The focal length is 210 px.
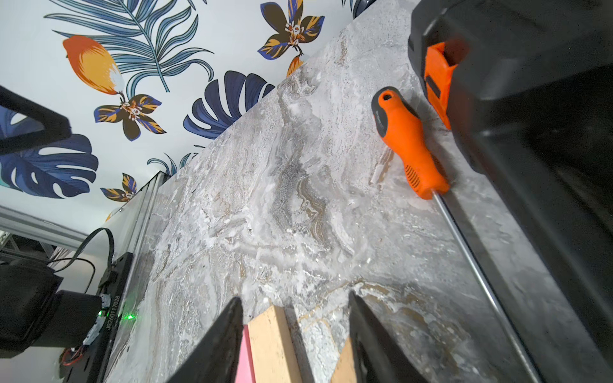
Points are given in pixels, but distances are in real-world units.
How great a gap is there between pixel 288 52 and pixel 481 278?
457mm

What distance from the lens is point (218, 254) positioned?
259 mm

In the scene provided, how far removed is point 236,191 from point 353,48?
265mm

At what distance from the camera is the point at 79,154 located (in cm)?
45.3

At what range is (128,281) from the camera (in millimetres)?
347

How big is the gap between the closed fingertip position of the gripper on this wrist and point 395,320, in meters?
0.078

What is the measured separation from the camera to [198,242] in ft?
0.963

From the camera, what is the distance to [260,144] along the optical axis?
0.333 m

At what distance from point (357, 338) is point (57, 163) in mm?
651

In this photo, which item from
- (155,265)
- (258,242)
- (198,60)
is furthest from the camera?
(198,60)

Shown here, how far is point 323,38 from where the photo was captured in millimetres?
436

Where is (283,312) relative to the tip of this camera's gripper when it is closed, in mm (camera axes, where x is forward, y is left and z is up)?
(80, 12, -45)

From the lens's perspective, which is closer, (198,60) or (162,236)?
(162,236)

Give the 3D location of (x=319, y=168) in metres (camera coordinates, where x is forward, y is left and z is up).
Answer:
(0.237, -0.025, 0.019)

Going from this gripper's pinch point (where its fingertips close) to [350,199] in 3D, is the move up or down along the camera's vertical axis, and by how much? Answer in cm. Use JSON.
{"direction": "up", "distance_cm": 4.1}

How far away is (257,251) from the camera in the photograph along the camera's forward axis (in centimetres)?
22.6

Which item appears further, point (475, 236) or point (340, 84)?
point (340, 84)

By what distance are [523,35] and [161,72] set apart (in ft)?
1.620

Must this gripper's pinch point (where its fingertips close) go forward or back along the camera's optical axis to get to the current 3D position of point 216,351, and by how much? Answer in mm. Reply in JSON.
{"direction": "back", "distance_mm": 30}

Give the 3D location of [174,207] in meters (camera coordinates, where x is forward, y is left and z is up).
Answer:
(0.391, 0.223, -0.034)

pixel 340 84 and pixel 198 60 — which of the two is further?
pixel 198 60

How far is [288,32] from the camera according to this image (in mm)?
417

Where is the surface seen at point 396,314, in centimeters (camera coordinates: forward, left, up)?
(13.6, -6.3, -7.5)

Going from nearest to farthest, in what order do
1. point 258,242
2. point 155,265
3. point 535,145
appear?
point 535,145 → point 258,242 → point 155,265

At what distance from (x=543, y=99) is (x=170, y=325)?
1.134 feet

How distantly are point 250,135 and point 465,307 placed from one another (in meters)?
0.336

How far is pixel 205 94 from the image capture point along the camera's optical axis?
1.473ft
